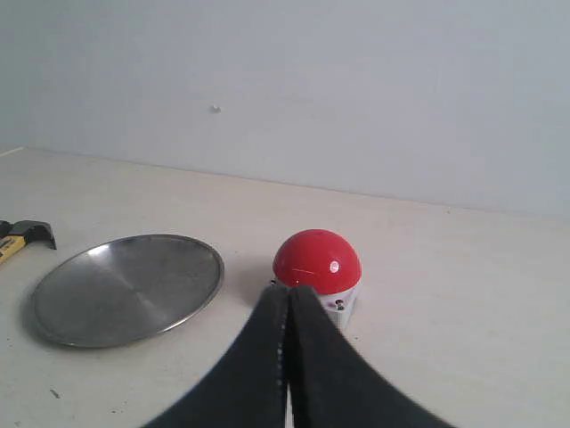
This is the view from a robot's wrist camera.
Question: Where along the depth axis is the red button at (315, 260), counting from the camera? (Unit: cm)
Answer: 42.8

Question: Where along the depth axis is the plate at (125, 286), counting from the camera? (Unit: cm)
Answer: 50.3

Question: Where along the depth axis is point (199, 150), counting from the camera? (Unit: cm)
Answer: 82.3

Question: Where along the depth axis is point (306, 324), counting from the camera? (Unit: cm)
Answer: 9.4

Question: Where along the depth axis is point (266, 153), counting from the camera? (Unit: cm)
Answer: 77.2

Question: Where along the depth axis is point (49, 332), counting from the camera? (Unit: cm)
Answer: 43.0

